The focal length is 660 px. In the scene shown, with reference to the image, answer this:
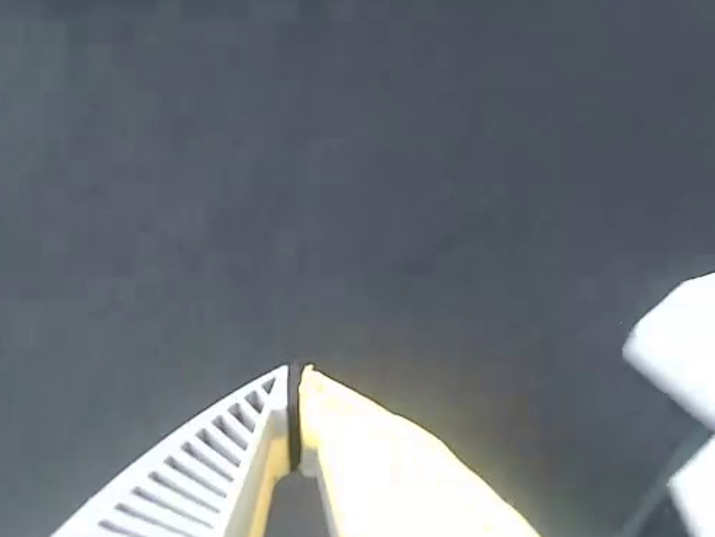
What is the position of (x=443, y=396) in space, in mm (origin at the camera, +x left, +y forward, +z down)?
(-29, 229, 44)

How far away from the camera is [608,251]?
0.25m

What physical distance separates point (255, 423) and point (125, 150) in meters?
0.23

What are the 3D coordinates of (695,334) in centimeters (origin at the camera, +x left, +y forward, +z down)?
(-10.4, 20.9, 2.0)

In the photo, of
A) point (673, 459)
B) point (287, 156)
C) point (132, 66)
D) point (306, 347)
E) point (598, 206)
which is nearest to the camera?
point (673, 459)

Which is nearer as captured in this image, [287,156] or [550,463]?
[550,463]

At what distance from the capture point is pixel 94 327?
0.838 ft

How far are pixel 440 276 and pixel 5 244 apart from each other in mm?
186

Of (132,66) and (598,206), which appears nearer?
(598,206)

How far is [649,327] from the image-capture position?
0.697 feet

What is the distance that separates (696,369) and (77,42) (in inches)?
12.74

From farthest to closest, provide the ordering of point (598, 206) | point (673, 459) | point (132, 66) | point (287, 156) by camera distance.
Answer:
point (132, 66), point (287, 156), point (598, 206), point (673, 459)

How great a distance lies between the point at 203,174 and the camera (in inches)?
11.43

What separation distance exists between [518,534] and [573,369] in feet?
0.51

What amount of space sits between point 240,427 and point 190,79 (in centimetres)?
25.4

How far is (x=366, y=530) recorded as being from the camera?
0.284 feet

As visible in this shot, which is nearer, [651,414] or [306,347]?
[651,414]

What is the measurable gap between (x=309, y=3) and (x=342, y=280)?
0.17 meters

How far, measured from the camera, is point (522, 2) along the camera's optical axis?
331 mm

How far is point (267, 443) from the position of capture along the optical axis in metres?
0.11

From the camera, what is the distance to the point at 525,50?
1.028 feet

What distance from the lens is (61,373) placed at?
0.25m

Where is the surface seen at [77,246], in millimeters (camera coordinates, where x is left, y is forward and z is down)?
(119, 276, -10)
